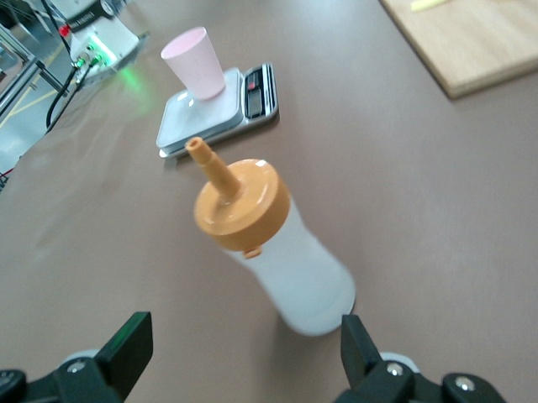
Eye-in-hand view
Query: Would shifting the gripper to the right, as the camera sees it, shrink its sideways misalignment with the pink cup?
Result: no
Query: Suppose a depth sensor read the pink cup as exactly as far away as the orange cap at (241, 207), and the reading for the orange cap at (241, 207) was accurate. Was the reading for the pink cup too high or too low?
Result: too low
Query: Sweeping left in the camera image, does the gripper travel toward or away from the pink cup?
Result: toward
Query: Suppose a person claims the pink cup is closer to the lens than the orange cap at (241, 207). Is that person wrong or right?
Result: wrong
Query: Using screen coordinates where y increases downward, is the dy needed to move a cursor from the pink cup to the orange cap at (241, 207) positive or negative?
Result: positive
